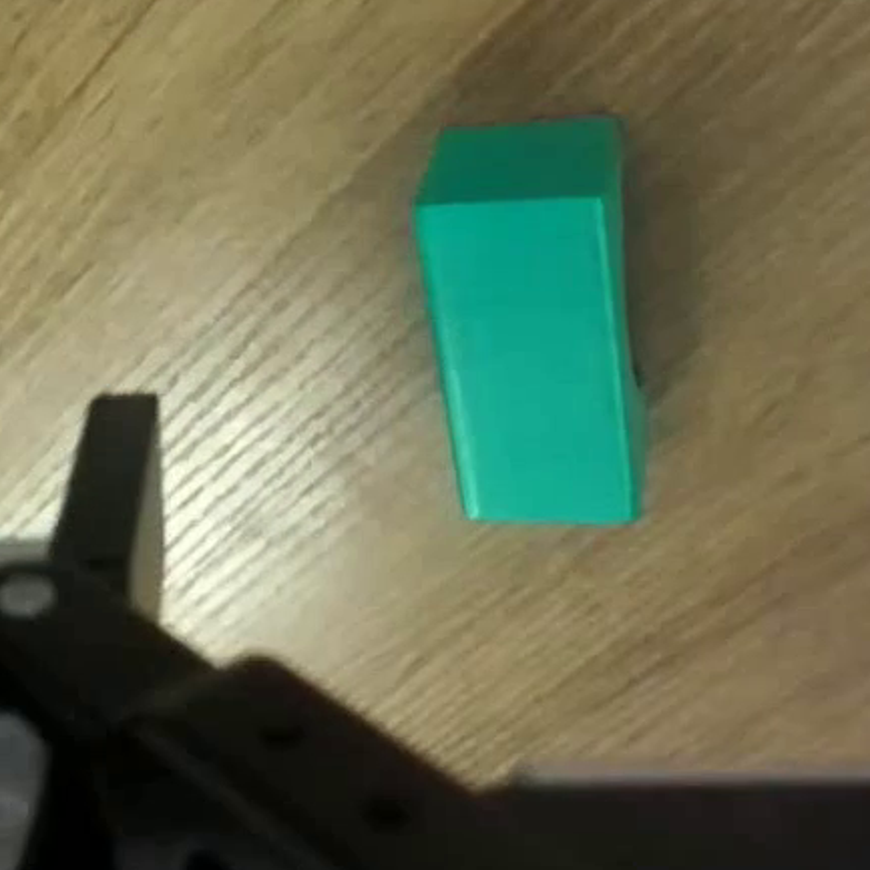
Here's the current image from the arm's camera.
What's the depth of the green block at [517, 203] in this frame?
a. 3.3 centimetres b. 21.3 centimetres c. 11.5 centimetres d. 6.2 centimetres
b
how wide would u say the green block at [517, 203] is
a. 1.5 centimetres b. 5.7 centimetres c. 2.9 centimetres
c
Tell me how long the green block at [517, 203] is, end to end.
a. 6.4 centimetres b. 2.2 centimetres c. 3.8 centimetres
a
